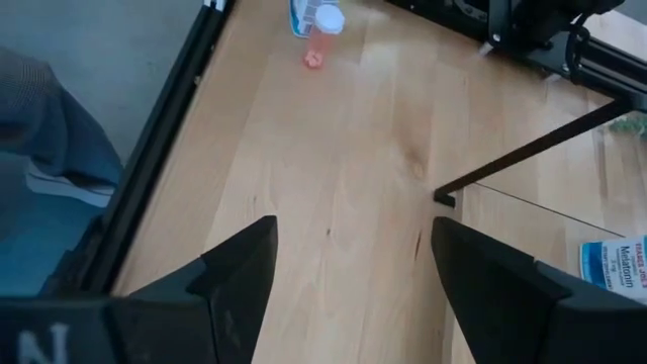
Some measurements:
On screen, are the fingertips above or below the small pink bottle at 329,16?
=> Below
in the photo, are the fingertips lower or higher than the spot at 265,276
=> Higher
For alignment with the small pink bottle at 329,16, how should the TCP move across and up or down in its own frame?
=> Left 0.2in; up 3.5in
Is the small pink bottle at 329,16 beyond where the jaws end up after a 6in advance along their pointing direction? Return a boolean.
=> True
